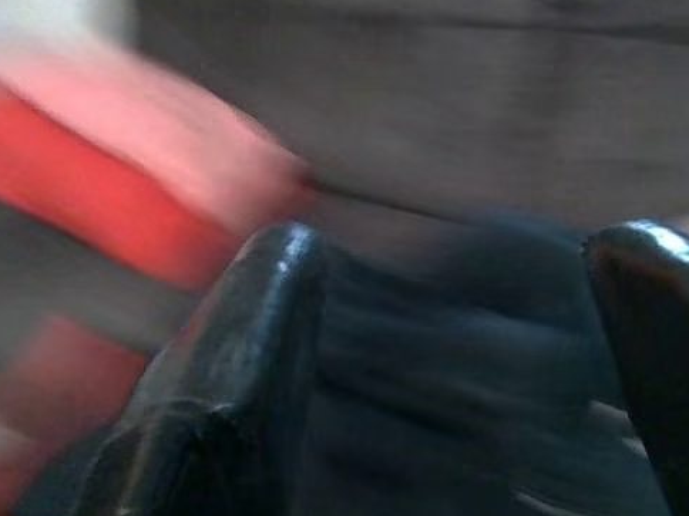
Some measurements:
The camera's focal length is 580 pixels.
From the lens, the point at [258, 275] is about 8 centimeters away.
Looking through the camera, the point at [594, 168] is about 80 centimeters away.
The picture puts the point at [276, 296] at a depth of 7 centimeters.
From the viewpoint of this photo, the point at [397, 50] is 86 centimeters away.
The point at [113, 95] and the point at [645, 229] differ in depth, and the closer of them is the point at [645, 229].
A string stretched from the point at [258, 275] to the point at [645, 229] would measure 6 centimeters.
